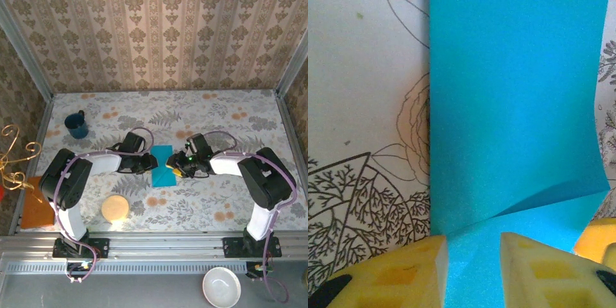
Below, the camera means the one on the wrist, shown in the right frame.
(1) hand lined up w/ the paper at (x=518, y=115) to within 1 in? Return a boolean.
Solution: false
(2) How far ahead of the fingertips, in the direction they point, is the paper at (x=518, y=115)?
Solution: The axial distance from the jaws to the paper at (x=518, y=115) is 2.9 cm.
